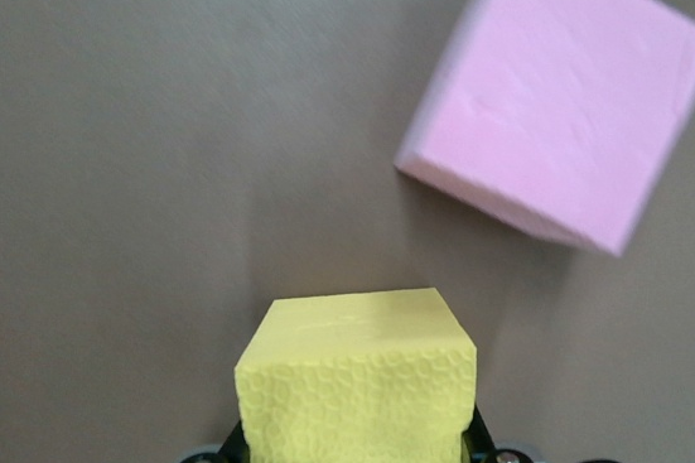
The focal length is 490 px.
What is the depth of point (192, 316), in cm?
17.9
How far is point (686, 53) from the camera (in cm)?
12.6
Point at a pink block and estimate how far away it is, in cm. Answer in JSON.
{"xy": [568, 81], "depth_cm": 12.4}
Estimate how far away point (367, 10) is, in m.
0.173
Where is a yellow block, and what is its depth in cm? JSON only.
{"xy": [356, 384], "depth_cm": 11.9}
